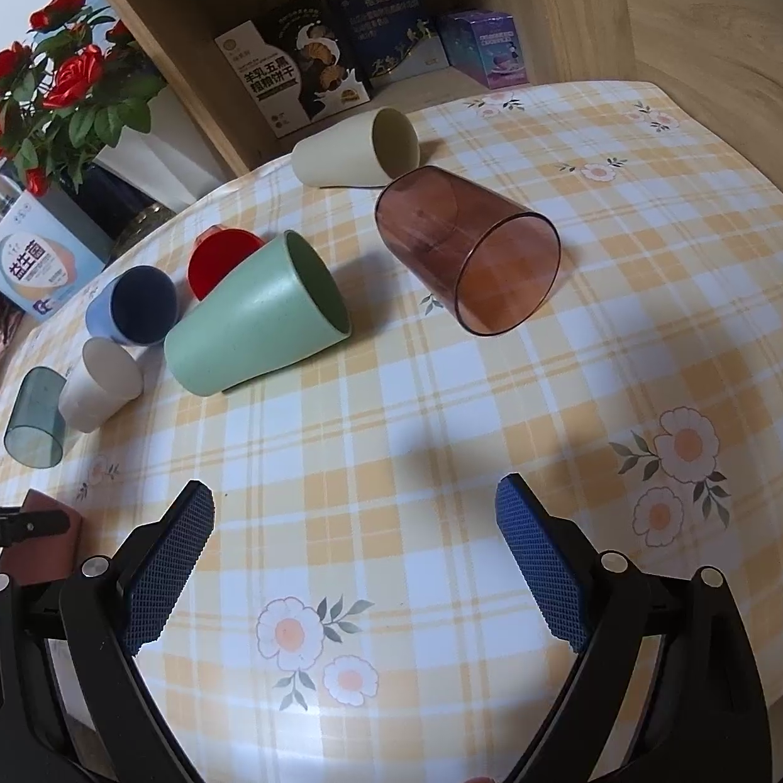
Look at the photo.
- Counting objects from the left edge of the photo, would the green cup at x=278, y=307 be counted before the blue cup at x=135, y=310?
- no
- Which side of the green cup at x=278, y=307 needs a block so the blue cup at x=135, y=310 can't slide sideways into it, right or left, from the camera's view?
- left
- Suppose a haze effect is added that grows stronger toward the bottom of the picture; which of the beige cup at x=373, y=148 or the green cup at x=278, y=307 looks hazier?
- the green cup
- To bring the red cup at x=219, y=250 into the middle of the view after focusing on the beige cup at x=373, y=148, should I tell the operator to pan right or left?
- left
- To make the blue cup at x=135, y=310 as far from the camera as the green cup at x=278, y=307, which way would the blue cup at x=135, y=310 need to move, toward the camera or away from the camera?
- toward the camera
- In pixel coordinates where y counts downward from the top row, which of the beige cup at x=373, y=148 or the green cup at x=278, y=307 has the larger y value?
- the green cup
